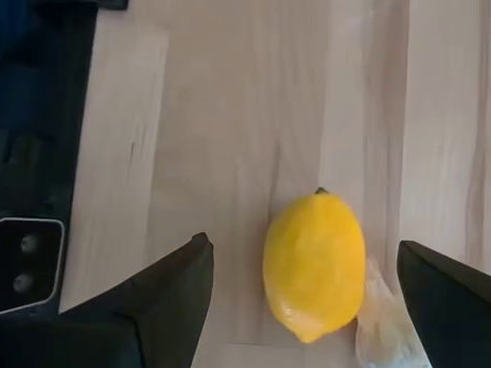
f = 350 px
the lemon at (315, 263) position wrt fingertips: 0.00 meters to the right, 0.02 meters down, 0.03 meters forward.
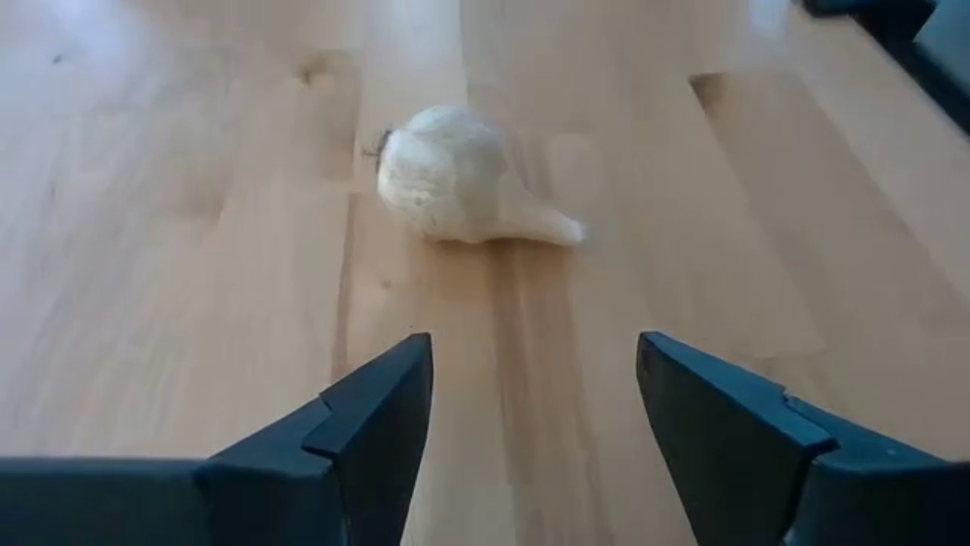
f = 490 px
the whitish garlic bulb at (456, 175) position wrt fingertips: 0.02 meters to the left, 0.03 meters up, 0.05 meters forward.
